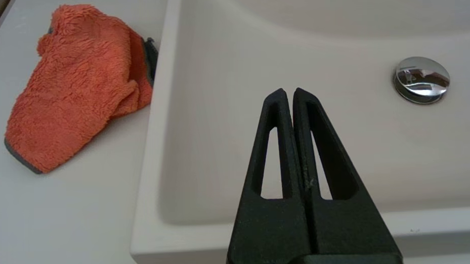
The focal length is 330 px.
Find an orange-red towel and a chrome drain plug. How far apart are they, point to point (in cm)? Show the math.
Orange-red towel: pixel (79, 84), depth ≈ 29.5 cm
Chrome drain plug: pixel (421, 78), depth ≈ 41.8 cm
Gap in the image plane ≈ 36.7 cm
Depth gap = 41.8 − 29.5 = 12.3 cm
Distance = √(gap in the image plane² + depth gap²) = √(36.7² + 12.3²) = 38.7 cm
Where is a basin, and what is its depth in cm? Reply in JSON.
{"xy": [291, 39], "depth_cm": 46.2}
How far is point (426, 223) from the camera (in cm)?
20.5
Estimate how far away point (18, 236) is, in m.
0.273
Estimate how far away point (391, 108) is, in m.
0.403
